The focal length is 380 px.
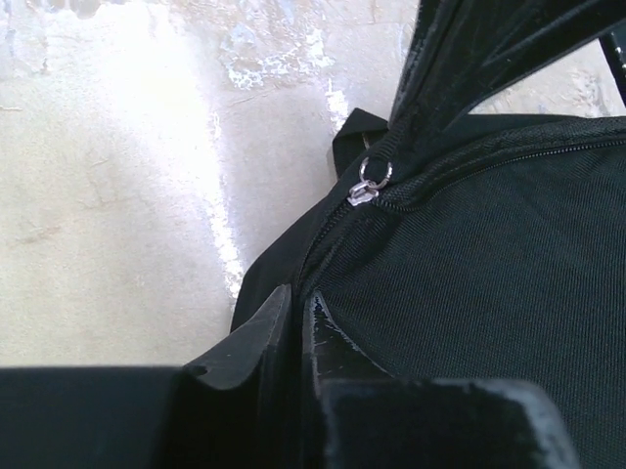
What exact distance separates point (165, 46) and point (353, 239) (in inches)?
8.04

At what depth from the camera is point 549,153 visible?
0.639 ft

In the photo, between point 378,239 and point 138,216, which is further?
point 138,216

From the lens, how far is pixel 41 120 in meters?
0.245

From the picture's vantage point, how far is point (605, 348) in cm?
16.9

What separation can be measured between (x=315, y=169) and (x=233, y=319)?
11.4 cm

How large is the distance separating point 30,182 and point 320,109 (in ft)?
0.640

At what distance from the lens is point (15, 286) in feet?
0.765

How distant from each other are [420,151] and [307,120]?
146mm

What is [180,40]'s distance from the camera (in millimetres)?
262

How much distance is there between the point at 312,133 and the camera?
0.267m

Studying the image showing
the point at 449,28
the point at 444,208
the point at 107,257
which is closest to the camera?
the point at 449,28

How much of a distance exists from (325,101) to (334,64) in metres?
0.029

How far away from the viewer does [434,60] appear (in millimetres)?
107

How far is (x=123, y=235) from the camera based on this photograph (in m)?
0.244

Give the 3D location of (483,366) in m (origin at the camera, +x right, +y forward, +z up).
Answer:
(0.073, 0.169, -0.058)

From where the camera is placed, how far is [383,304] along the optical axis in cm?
17.3

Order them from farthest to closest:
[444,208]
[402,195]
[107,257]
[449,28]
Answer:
[107,257] > [444,208] > [402,195] > [449,28]

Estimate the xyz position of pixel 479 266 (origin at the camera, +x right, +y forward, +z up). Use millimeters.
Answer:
(76, 180, -14)

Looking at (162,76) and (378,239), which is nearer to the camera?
(378,239)

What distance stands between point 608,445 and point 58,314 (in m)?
0.296

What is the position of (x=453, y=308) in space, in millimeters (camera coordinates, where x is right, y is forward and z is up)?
(62, 175, -32)

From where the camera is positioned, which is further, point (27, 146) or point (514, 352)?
point (27, 146)
